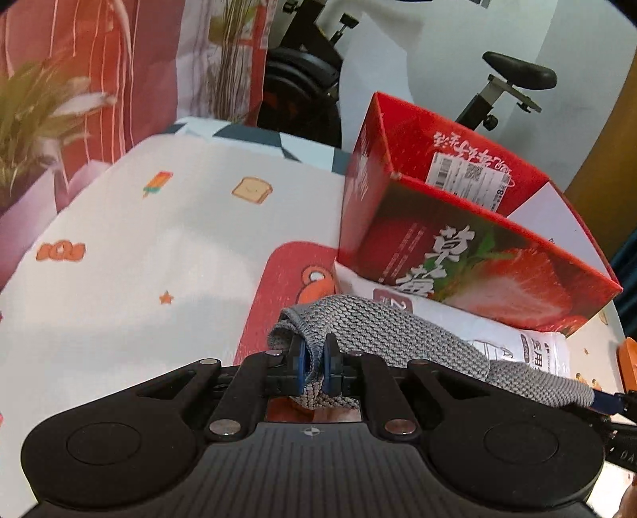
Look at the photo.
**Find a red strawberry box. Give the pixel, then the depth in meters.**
(458,247), 0.20 m

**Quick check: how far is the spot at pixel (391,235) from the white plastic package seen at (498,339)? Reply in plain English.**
The straight-line distance between the spot at pixel (391,235) and the white plastic package seen at (498,339) is 0.14 m.

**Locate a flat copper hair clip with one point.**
This image doesn't seem to have a flat copper hair clip in it.

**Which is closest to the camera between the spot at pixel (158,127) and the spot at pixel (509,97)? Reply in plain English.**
From the camera's viewpoint, the closer of the spot at pixel (158,127) and the spot at pixel (509,97) is the spot at pixel (158,127).

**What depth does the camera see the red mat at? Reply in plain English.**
The camera is separated from the red mat by 0.26 m.

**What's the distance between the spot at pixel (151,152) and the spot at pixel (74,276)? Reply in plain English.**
The actual distance between the spot at pixel (151,152) and the spot at pixel (74,276) is close to 0.22 m.

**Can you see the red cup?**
no

